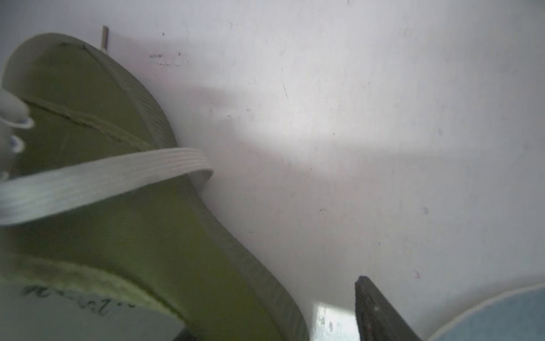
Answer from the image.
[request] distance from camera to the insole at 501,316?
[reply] 9.1 centimetres
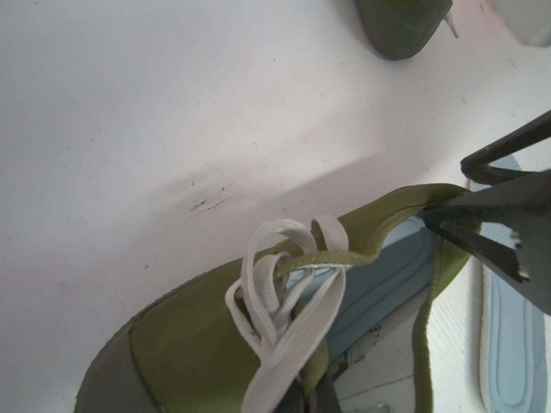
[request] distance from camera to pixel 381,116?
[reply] 22.6 centimetres
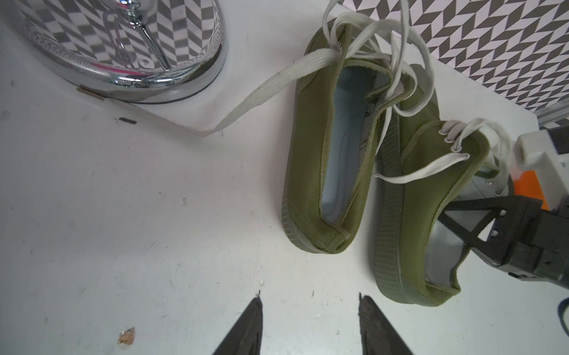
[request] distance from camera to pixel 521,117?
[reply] 53.0 centimetres
